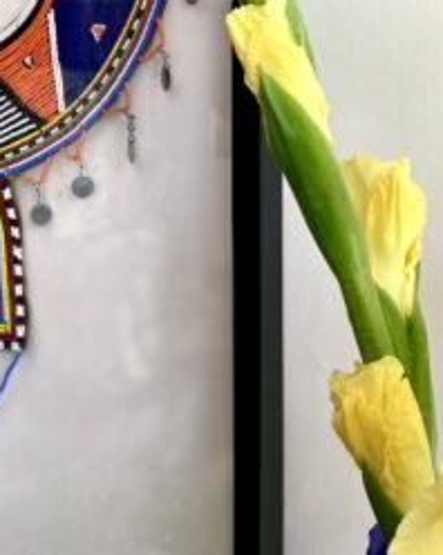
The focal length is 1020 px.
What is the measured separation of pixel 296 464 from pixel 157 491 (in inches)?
3.6

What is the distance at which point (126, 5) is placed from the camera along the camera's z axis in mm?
603

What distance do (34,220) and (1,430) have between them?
151 millimetres

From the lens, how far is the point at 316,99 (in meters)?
0.35

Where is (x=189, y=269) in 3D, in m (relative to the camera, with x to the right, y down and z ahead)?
(-0.02, -0.01, 0.62)

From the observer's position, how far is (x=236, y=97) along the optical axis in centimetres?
58

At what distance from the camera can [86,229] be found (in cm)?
65

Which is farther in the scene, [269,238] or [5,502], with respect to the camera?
[5,502]

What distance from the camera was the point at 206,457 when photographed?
0.64 meters

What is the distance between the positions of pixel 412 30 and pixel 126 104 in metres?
0.18

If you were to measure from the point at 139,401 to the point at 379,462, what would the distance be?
0.31 metres

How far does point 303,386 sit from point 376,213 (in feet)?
0.87

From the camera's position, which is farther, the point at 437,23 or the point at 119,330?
the point at 119,330

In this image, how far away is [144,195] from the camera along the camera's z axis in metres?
0.63

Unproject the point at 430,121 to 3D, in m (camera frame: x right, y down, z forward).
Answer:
(0.11, -0.08, 0.57)

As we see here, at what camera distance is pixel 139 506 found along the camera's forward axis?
2.21ft

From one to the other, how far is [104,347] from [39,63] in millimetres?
187

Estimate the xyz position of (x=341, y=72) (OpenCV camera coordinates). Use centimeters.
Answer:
(7, -12, 58)

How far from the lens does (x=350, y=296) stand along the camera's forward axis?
1.21ft

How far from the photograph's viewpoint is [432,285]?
58 cm
